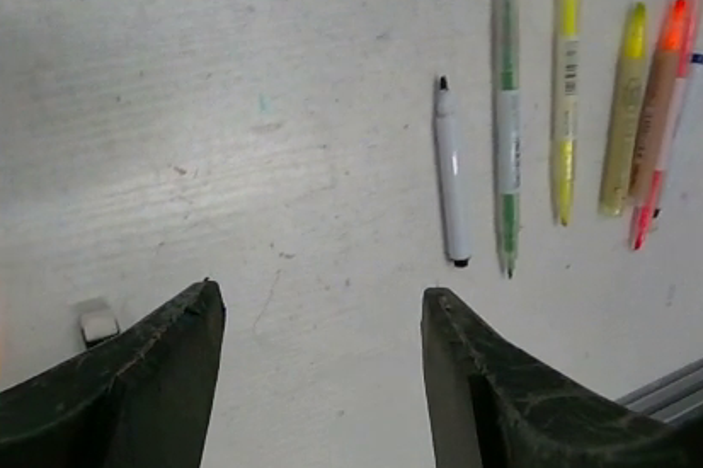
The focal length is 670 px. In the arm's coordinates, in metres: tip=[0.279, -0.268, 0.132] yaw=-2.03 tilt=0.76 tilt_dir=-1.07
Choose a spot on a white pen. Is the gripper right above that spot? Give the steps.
White pen: pixel (455, 228)
Where the gripper would land: (181, 192)
Gap right in the image ≈ 0.125 m
Gap up in the image ≈ -0.031 m
Image right, in the arm's axes = (cos(yaw), sin(yaw)) = (cos(-2.03), sin(-2.03)) = (-0.443, -0.896)
Image up, in the arm's axes = (-sin(yaw), cos(yaw)) = (0.896, -0.443)
Move = gap right × image right + gap up × image up = 0.125 × (-0.443, -0.896) + (-0.031) × (0.896, -0.443) = (-0.083, -0.098) m
Target = tip + move = (0.279, -0.268) + (-0.083, -0.098) = (0.196, -0.366) m
Distance to move = √((-0.083)² + (-0.098)²) = 0.128 m
Lined up (within 0.02 m)? 0.128 ≥ 0.02, so no
